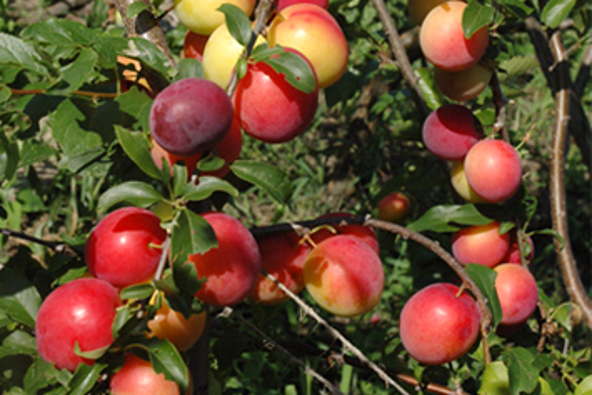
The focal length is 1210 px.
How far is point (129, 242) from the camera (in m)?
0.49
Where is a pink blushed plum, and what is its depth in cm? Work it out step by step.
Position in the image: (227, 262)
Opposite edges: (224, 305), (230, 215)
Size in pixels = sqrt((230 - 224)**2 + (305 - 215)**2) = 90 px
Physical size ~ 3.7 cm
Distance from the camera = focal length * physical size / size in pixels = 1210 * 3.7 / 90 = 49.7 cm
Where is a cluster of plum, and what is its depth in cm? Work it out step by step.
Position in the image: (222, 284)
Opposite edges: (39, 337), (376, 244)
Size in pixels = sqrt((376 - 39)**2 + (337 - 244)**2) = 350 px
Physical size ~ 14.3 cm
Distance from the camera = focal length * physical size / size in pixels = 1210 * 14.3 / 350 = 49.4 cm
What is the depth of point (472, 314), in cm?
60.4
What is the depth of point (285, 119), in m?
0.51
